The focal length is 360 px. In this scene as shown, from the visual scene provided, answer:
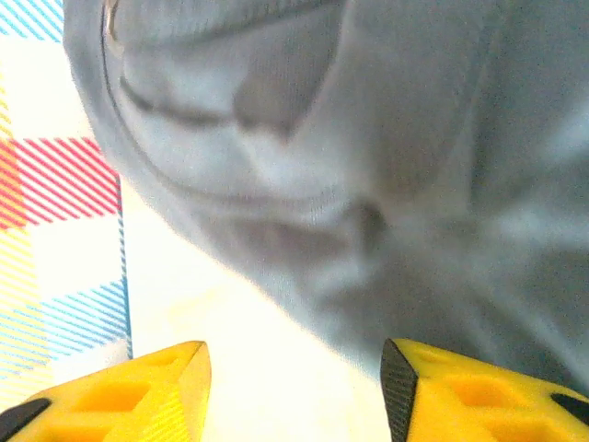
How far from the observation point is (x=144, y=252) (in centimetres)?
32.8

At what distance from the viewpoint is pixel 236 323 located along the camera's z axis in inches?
8.84

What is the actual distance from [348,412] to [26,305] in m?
0.377

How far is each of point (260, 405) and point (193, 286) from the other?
9.3 centimetres

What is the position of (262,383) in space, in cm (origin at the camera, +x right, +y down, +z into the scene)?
(-1.6, 9.5, 21.2)

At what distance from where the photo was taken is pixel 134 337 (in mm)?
402

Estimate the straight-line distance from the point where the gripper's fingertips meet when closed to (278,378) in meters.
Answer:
0.119

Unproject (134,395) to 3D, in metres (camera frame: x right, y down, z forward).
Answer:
(-0.031, 0.035, 0.072)

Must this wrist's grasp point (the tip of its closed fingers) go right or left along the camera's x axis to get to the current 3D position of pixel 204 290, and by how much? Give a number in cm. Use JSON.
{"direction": "left", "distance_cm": 6.0}

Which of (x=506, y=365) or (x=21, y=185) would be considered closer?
(x=506, y=365)

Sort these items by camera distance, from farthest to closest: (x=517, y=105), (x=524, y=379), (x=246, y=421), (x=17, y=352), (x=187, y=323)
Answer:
1. (x=17, y=352)
2. (x=187, y=323)
3. (x=246, y=421)
4. (x=517, y=105)
5. (x=524, y=379)

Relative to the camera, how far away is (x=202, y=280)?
24.9 centimetres

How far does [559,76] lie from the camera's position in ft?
0.279

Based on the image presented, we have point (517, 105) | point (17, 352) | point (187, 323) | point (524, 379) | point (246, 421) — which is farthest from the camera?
point (17, 352)

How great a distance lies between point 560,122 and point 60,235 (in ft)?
1.412

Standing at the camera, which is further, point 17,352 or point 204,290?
point 17,352

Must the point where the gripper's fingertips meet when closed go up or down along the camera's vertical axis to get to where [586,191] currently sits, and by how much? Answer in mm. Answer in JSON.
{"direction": "up", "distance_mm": 42}

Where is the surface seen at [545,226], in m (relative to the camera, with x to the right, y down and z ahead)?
(0.066, 0.001, 0.093)

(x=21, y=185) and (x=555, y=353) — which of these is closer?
(x=555, y=353)

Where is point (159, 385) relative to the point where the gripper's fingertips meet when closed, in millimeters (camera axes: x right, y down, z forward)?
(-26, -4, -24)

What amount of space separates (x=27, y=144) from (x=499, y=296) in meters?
0.399

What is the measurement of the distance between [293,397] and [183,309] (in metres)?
0.127

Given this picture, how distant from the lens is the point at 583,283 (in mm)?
89

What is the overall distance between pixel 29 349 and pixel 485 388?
474 millimetres

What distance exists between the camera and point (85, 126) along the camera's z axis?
0.366m

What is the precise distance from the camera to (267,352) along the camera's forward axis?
20.3cm

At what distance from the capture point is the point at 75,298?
41.4 cm
